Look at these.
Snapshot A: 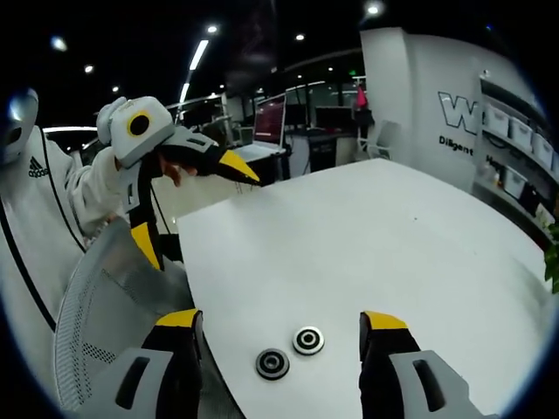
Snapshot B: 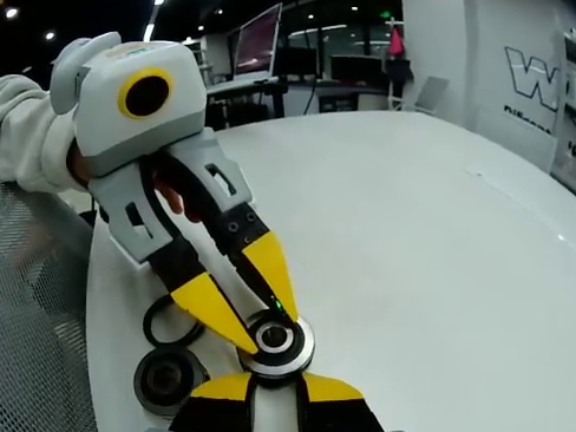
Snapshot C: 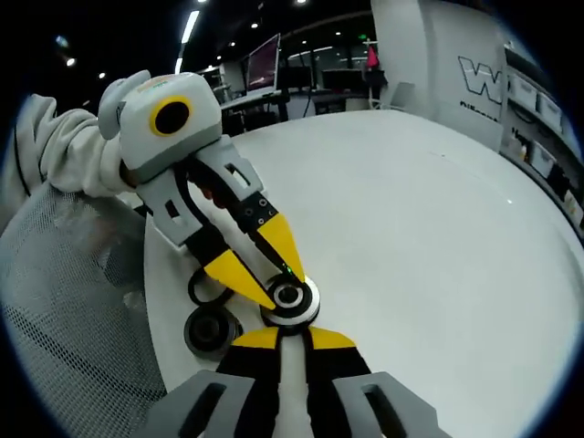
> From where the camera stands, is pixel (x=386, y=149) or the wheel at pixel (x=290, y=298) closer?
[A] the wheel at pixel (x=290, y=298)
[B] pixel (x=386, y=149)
[A] the wheel at pixel (x=290, y=298)
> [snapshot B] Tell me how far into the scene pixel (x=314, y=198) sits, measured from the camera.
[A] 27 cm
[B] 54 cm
[A] 27 cm
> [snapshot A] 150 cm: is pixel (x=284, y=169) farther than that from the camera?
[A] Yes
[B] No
[B] No
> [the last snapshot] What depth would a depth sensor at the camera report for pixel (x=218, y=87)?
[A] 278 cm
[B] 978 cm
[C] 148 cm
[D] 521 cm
[A] 278 cm
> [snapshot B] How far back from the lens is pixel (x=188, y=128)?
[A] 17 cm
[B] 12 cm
[B] 12 cm
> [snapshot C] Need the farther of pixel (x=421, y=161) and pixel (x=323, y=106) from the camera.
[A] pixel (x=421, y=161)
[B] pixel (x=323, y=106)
[B] pixel (x=323, y=106)
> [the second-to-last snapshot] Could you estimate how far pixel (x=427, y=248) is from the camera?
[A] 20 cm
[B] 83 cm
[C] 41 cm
[A] 20 cm
